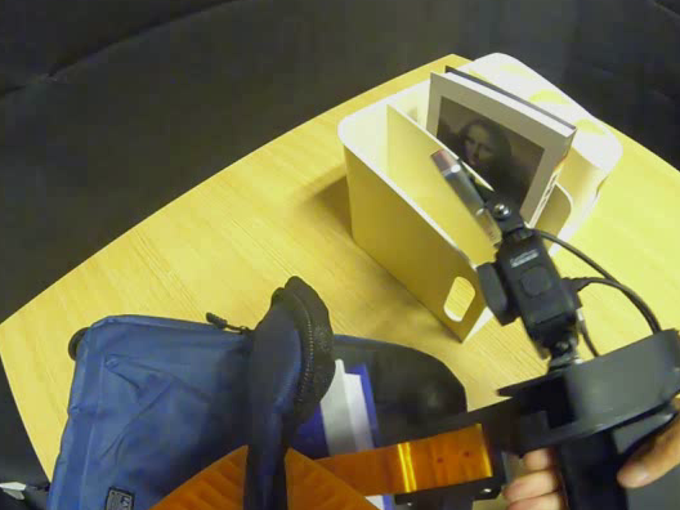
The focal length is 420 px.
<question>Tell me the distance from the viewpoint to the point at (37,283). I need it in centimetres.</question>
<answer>I'd say 49.4 cm.</answer>
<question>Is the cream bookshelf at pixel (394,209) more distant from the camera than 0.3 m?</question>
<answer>Yep</answer>
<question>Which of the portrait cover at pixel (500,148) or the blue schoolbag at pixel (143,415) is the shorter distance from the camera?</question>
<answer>I'd say the blue schoolbag.</answer>
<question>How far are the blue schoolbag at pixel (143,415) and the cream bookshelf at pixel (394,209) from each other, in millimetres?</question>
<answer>335 mm</answer>
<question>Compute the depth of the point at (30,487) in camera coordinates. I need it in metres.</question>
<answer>About 0.474 m from the camera.</answer>
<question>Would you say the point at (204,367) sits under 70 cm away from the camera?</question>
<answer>Yep</answer>
